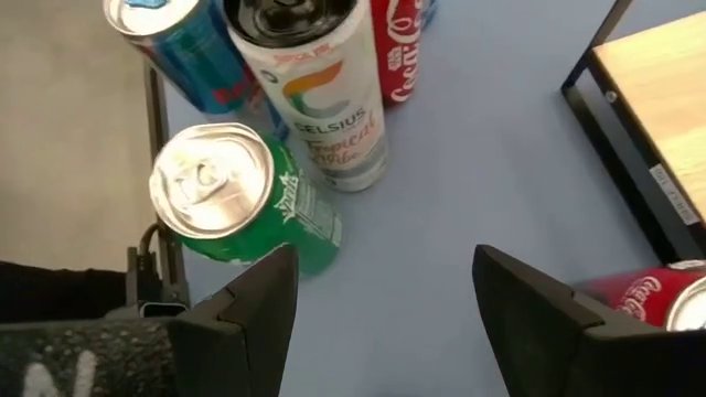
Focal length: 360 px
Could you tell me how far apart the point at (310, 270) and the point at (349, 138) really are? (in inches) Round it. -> 4 inches
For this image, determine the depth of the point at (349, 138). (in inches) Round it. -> 8 inches
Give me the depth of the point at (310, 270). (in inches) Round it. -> 9 inches
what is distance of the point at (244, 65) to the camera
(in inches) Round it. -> 8 inches
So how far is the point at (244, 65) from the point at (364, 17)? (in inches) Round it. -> 4 inches
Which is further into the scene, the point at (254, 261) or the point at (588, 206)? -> the point at (588, 206)
